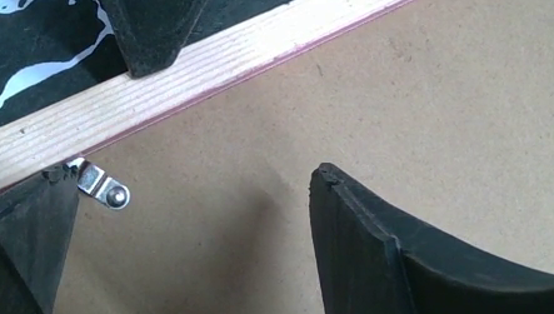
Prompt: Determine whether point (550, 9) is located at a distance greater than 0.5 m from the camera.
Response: no

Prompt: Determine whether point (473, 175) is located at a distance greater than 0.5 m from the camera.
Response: no

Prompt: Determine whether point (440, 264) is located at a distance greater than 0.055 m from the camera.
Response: yes

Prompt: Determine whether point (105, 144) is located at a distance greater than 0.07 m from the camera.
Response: yes

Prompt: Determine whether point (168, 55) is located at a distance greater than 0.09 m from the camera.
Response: yes

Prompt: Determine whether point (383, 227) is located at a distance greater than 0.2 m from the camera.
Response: no

